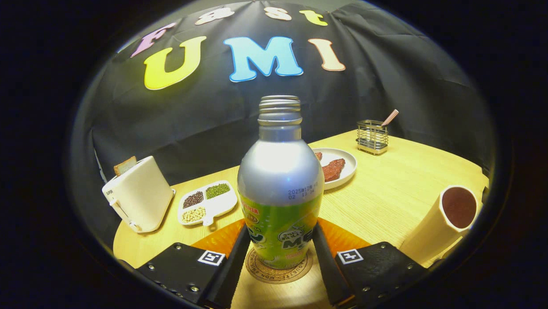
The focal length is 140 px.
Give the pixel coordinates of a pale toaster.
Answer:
(138, 194)

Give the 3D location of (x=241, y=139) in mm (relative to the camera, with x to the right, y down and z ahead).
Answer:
(-123, -63, 529)

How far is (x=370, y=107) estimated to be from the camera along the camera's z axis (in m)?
0.729

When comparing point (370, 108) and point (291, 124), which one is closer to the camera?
point (291, 124)

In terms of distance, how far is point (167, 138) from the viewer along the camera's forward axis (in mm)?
429

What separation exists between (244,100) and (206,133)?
19.3 centimetres

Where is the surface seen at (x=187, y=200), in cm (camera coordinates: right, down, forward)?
(-21.1, 12.2, 28.6)

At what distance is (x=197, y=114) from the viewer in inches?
17.81

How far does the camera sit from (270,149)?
86 mm

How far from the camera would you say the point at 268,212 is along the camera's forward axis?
82mm

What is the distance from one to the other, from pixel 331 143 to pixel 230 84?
45.8 cm

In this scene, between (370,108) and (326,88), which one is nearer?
(326,88)

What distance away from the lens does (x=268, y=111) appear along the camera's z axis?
0.083 meters

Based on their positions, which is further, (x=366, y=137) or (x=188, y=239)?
(x=366, y=137)

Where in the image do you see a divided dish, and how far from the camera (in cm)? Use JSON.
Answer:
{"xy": [208, 201], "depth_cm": 27.1}

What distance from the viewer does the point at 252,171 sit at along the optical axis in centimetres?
8.4

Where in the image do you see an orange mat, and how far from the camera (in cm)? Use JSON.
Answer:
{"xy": [220, 240], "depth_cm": 9.1}

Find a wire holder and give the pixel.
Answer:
(372,137)

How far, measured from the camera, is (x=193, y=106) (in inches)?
17.28

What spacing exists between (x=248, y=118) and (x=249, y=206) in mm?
481

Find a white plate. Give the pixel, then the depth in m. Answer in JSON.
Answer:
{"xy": [347, 169], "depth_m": 0.294}

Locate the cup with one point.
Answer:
[441, 223]

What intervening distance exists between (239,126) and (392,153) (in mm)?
527
